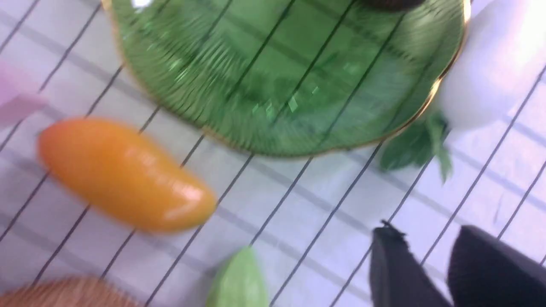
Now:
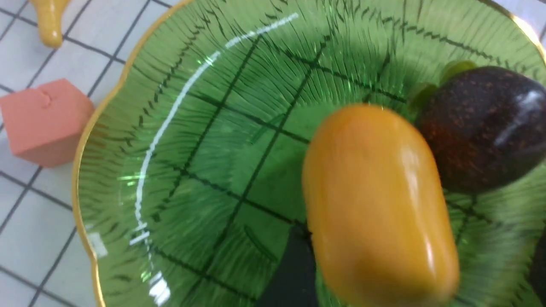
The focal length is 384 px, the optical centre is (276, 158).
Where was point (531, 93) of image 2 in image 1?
out of view
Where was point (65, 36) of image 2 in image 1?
out of view
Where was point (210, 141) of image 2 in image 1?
out of view
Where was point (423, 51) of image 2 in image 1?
out of view
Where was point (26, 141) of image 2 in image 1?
out of view
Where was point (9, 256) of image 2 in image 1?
[44, 32]
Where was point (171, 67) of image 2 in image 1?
out of view
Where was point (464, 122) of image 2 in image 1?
out of view
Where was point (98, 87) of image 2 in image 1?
out of view
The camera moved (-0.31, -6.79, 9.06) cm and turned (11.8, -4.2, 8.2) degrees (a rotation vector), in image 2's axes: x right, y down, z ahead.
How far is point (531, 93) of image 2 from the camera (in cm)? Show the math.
In image 1: out of view, so can't triangulate
Depth by eye ≈ 15.9 cm
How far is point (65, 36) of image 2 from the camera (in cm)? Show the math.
In image 1: out of view, so can't triangulate
Depth by eye ≈ 27.3 cm
